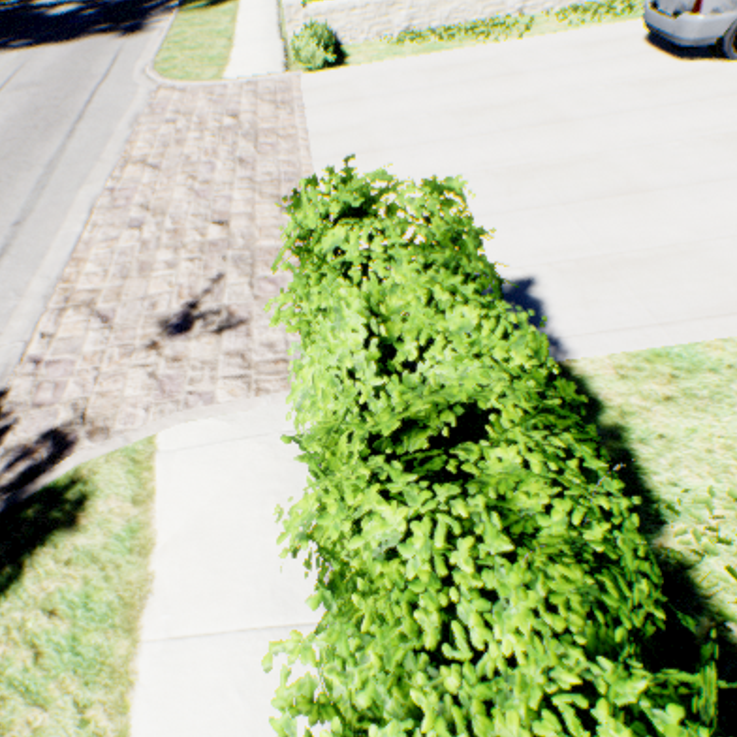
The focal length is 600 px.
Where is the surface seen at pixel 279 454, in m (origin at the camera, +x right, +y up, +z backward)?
(-0.71, -0.69, -4.61)

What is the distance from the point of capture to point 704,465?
438 cm

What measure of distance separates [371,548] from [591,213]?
21.2 ft

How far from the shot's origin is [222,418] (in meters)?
4.97

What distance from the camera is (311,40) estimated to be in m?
12.8

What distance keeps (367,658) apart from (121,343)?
17.0ft

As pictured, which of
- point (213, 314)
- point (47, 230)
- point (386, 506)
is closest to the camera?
point (386, 506)

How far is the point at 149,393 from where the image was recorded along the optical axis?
5.36 m

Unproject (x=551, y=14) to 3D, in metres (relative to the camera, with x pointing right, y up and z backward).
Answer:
(3.91, 7.61, -14.66)

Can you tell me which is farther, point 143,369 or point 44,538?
point 143,369

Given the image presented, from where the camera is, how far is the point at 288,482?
4371mm

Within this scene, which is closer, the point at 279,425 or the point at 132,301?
the point at 279,425

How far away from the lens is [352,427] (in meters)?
2.45

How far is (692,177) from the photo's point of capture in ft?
25.7

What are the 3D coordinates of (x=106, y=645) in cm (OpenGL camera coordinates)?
(-162, -171, -341)

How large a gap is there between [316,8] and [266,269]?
9.68 metres

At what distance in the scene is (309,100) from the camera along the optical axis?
1169 centimetres

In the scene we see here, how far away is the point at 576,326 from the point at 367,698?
4.75 meters

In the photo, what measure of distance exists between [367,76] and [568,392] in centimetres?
1148

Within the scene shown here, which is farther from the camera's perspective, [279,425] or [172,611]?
[279,425]

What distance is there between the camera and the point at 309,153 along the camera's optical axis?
9.71 meters

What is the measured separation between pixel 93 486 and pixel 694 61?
38.0 ft

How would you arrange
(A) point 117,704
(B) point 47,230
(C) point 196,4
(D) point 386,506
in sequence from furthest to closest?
(C) point 196,4 > (B) point 47,230 > (A) point 117,704 > (D) point 386,506
